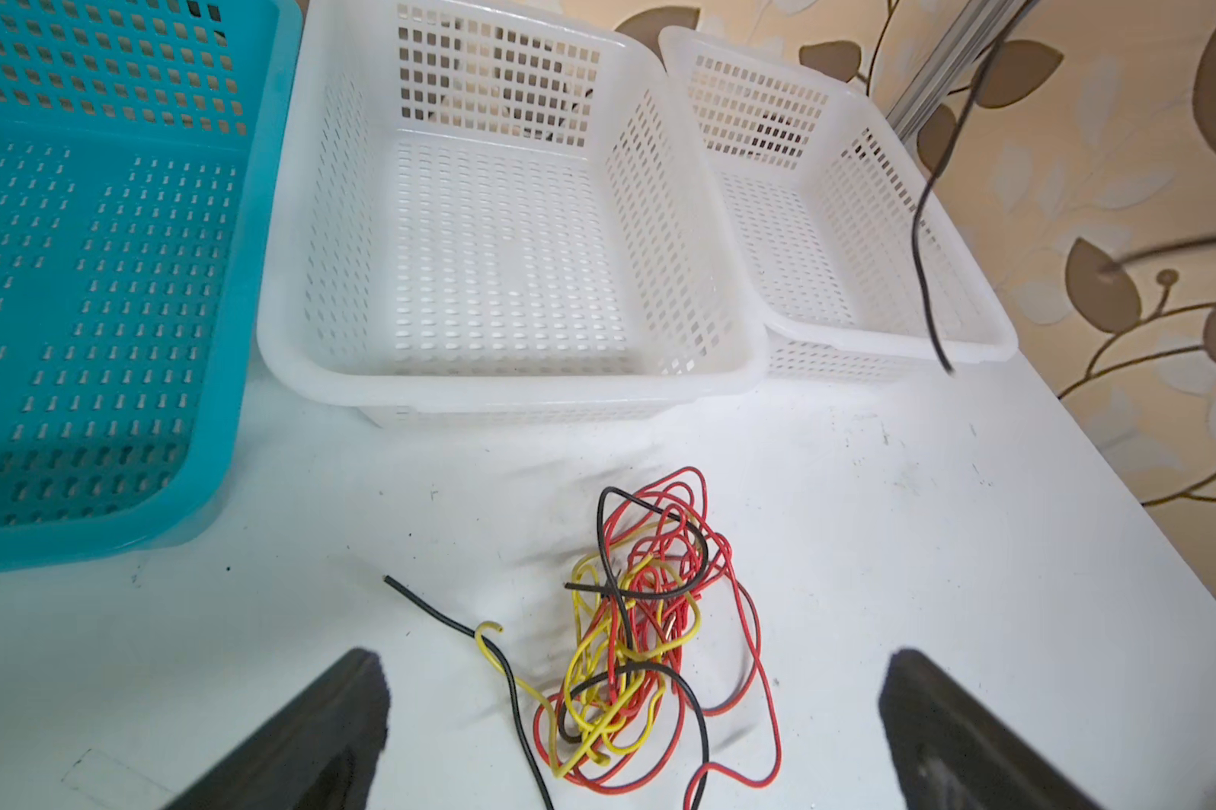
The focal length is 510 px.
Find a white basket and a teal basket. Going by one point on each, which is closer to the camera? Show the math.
White basket: at (503, 264), depth ≈ 40.6 cm
Teal basket: at (101, 61), depth ≈ 32.7 cm
Comparison: 32.7 < 40.6
Closer to the camera: teal basket
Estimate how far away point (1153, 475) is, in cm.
56.8
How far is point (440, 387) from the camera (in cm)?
22.6
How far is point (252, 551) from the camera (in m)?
0.262
